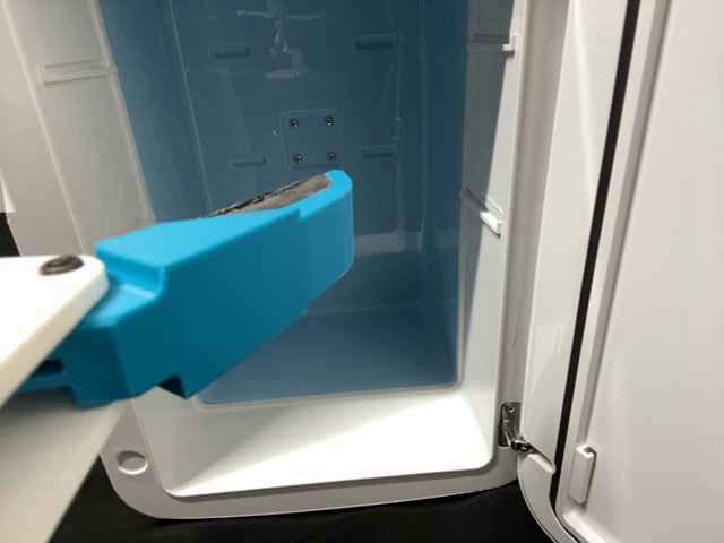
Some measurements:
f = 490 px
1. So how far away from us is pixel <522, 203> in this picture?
The camera is 24.3 cm from pixel <522, 203>.
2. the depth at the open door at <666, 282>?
Close to 19.5 cm.
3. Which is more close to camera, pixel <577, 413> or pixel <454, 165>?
Pixel <577, 413> is nearer the lens.
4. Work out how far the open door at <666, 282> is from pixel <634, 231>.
About 2.3 cm apart.
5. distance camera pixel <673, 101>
It's 17.6 cm away.
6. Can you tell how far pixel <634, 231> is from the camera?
20.2 cm from the camera.
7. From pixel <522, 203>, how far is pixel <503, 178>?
roughly 1.7 cm
